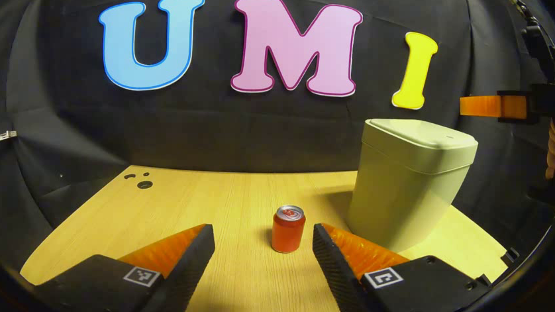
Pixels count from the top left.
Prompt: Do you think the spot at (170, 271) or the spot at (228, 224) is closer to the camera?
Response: The spot at (170, 271).

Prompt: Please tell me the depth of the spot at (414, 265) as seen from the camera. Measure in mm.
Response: 77 mm.

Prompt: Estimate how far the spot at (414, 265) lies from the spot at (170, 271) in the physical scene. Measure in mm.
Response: 124 mm.

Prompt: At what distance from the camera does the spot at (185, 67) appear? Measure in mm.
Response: 498 mm.

